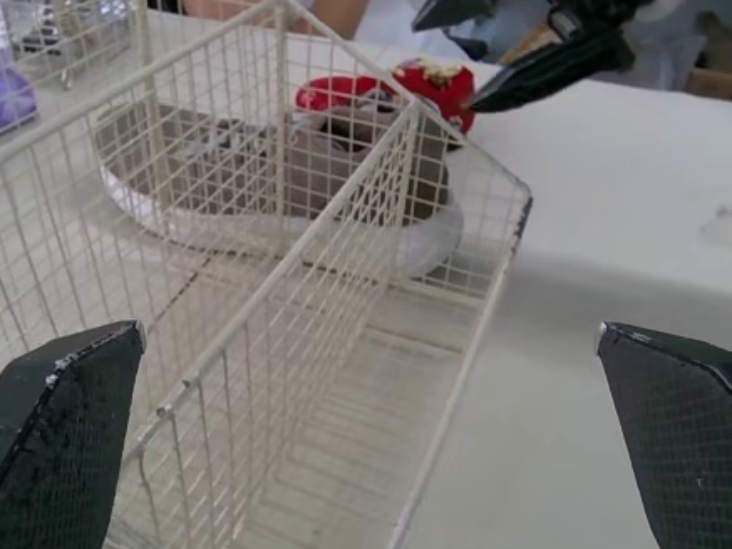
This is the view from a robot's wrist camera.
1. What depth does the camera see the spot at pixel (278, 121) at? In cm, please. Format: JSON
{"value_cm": 36.1}
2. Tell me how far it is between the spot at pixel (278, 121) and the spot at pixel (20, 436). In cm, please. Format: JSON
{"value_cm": 31.7}
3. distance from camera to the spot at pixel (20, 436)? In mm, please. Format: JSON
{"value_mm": 60}
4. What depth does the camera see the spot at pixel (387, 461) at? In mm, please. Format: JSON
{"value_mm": 327}
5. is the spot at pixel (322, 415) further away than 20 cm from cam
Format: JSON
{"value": true}
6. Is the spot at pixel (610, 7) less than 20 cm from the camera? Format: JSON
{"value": false}
